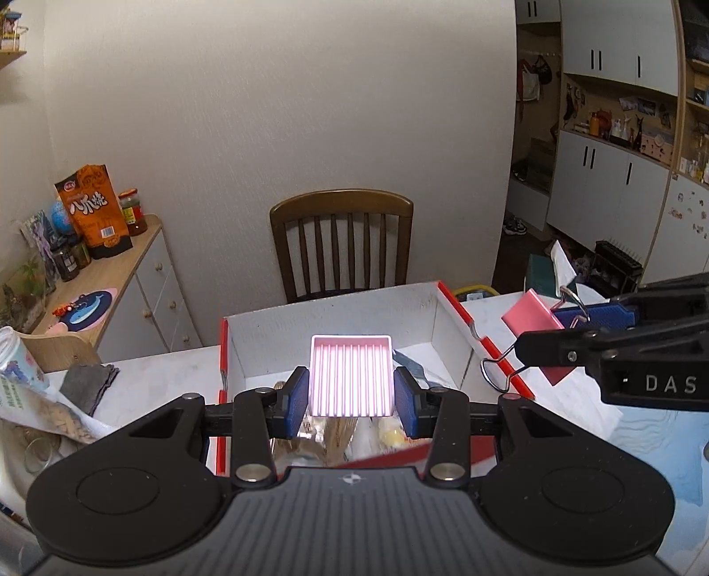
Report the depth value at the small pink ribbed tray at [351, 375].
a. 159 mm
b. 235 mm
a
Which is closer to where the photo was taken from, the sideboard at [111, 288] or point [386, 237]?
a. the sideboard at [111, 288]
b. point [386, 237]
a
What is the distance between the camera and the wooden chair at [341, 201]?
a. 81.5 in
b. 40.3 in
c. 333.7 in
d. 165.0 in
b
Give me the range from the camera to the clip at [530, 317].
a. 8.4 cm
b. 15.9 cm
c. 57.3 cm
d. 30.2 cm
b
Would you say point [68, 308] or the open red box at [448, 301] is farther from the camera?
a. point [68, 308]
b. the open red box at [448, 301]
a
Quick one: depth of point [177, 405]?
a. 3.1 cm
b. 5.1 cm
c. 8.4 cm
c
